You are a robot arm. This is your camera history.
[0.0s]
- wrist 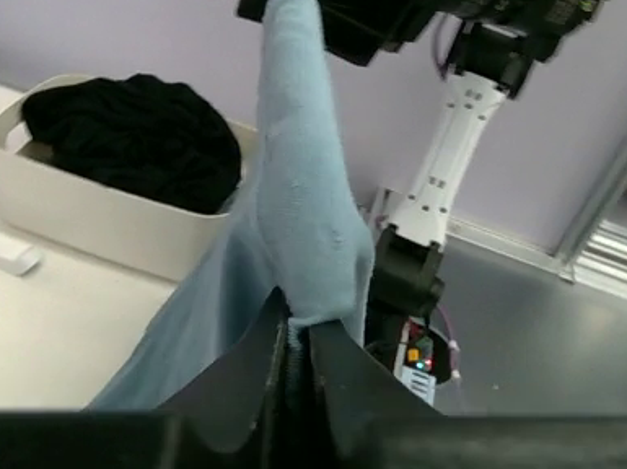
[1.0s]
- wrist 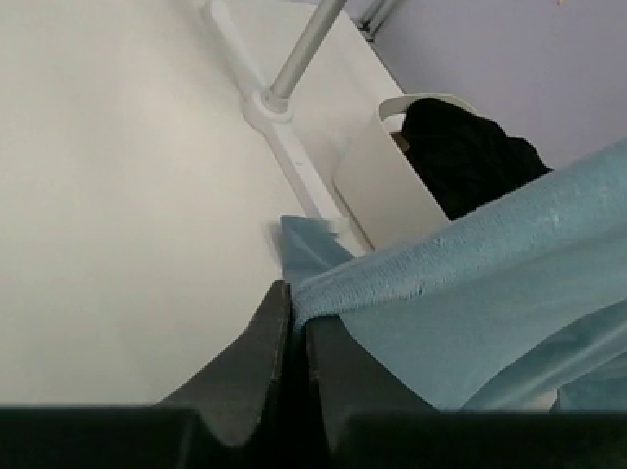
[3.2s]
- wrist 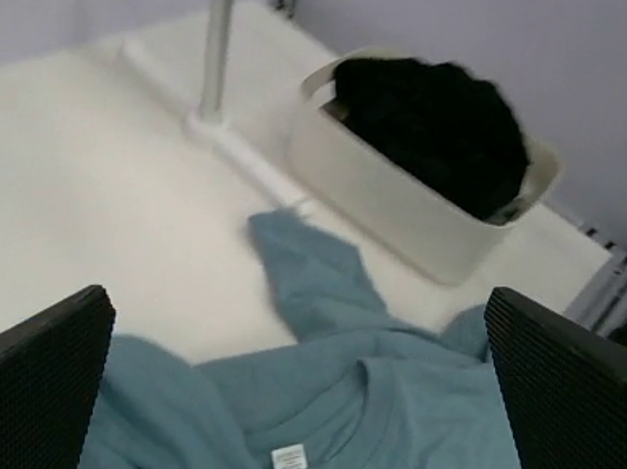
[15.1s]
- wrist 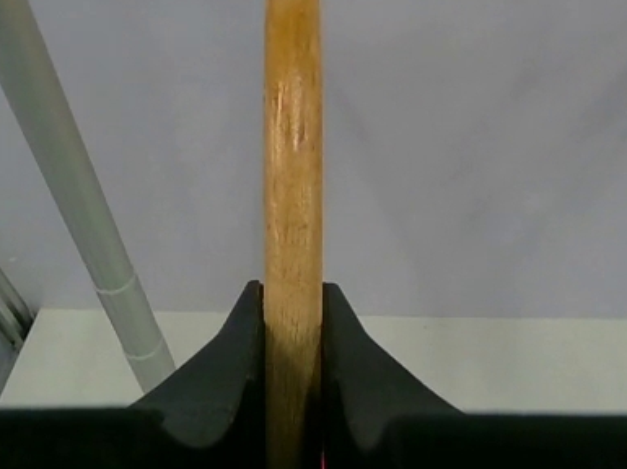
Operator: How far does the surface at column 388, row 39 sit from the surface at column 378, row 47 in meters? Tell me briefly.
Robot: Looks like 0.009 m.
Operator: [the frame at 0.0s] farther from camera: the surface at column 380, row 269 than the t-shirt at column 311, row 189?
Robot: yes
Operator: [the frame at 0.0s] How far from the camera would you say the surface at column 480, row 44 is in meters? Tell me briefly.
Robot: It's about 0.609 m away.
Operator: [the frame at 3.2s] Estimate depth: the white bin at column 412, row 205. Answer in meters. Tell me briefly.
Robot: I'd estimate 0.677 m.
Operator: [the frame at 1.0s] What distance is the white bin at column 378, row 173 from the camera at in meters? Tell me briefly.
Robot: It's 0.693 m away.
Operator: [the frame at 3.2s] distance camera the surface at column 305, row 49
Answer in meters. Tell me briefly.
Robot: It's 0.994 m away.
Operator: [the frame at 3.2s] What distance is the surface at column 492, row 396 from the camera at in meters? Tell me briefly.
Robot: Depth: 0.549 m.
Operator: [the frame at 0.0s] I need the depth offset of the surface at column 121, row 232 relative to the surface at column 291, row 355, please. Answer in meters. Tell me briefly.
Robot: Around 0.584 m, I think.
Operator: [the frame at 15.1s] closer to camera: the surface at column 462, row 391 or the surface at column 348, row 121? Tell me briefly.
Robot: The surface at column 348, row 121 is nearer.
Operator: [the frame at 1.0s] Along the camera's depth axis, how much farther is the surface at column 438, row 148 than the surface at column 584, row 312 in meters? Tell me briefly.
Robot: It's 0.536 m deeper.
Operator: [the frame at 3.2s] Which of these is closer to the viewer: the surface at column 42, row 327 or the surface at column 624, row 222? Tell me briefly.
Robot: That's the surface at column 42, row 327.
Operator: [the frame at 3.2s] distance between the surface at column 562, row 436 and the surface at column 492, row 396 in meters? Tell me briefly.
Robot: About 0.468 m apart.
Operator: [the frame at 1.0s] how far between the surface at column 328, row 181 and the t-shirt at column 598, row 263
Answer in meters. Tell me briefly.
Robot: Looks like 0.599 m.
